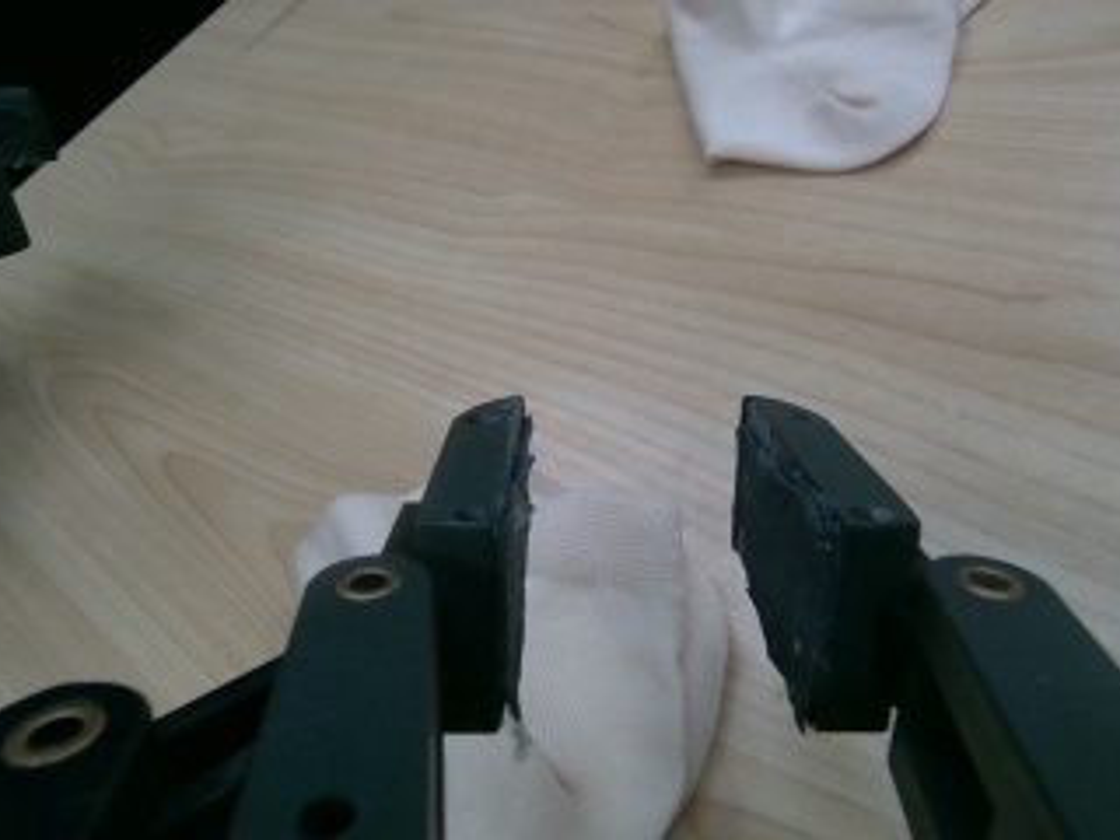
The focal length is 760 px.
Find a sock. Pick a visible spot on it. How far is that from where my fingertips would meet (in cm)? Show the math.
Where the fingertips would meet: at (632, 463), depth ≈ 11.2 cm
Sock: at (813, 75), depth ≈ 21.8 cm
Forward = object depth − fingertip depth = 21.8 − 11.2 = 10.6 cm
Right of the fingertips ≈ 6.0 cm
Down from the fingertips ≈ -10.5 cm
Distance = √(forward² + right² + down²) = √(10.6² + 6.0² + (-10.5)²) = 16.1 cm
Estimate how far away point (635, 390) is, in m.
0.189
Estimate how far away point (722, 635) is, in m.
0.143
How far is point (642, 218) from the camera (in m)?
0.223
